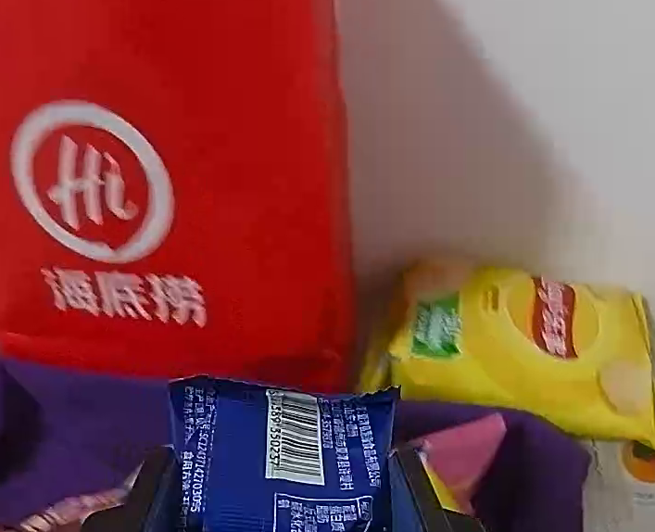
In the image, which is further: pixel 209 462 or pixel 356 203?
pixel 356 203

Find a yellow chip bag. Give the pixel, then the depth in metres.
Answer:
[533, 347], 0.307 metres

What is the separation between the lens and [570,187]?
341 millimetres

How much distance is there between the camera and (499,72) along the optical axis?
30.6 cm

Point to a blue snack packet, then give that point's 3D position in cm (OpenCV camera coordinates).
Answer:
(287, 504), at (-0.7, 4.6, 10.3)

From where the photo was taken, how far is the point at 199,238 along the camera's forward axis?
0.831 ft

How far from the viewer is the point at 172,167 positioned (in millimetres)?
233

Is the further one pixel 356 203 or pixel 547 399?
pixel 356 203

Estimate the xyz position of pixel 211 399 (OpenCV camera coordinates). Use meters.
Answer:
(-0.025, 0.029, 0.120)

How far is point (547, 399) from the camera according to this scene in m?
0.29

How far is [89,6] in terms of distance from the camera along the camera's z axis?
19.1 cm

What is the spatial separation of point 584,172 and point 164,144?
0.830ft

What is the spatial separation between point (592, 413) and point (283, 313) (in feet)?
0.59

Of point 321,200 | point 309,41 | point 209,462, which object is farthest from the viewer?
point 321,200

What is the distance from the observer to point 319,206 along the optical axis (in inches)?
9.16

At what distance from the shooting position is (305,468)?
11.0 cm

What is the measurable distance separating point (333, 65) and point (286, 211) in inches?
2.54

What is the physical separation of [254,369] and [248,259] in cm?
7.0

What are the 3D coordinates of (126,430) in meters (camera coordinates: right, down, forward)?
(-0.116, 0.094, 0.305)
